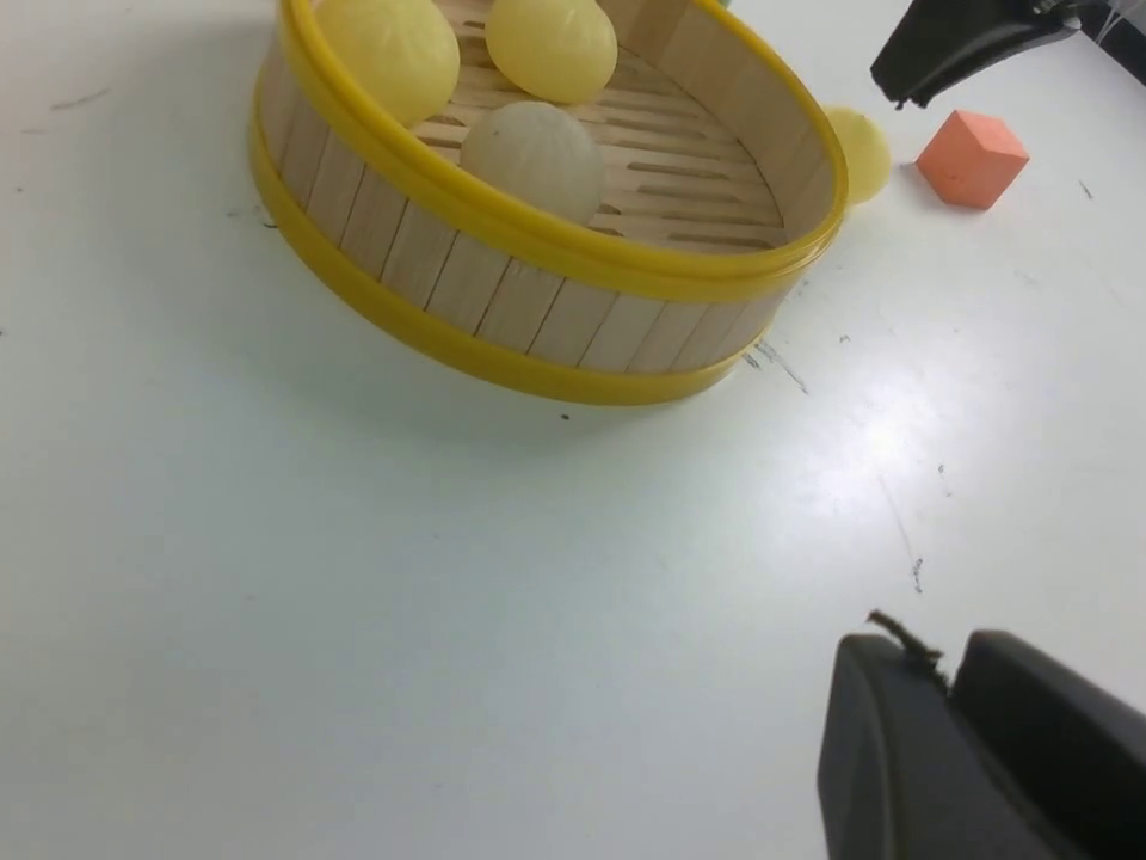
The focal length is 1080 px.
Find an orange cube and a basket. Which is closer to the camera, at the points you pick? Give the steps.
Orange cube: pixel (971, 163), depth ≈ 57.0 cm
Basket: pixel (610, 312), depth ≈ 35.0 cm
Comparison: 35.0 < 57.0
Answer: basket
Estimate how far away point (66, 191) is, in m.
0.354
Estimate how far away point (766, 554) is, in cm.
36.7
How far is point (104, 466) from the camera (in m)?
0.295
